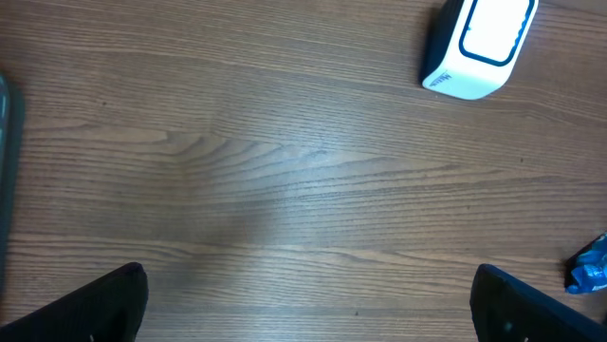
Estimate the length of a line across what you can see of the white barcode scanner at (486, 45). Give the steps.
Physical span ~ 10.5 cm
Edge pixels: (435, 26), (517, 57)
Apparent span = sqrt((517 - 435)**2 + (57 - 26)**2) = 88 px
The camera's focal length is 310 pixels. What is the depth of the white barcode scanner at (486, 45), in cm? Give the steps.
Depth = focal length * physical span / apparent span = 310 * 10.5 / 88 = 37.0 cm
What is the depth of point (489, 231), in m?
0.422
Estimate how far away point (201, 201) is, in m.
0.353
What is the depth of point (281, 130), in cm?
37.3
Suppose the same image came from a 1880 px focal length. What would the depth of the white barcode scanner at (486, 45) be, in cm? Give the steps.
Depth = focal length * physical span / apparent span = 1880 * 10.5 / 88 = 224.3 cm
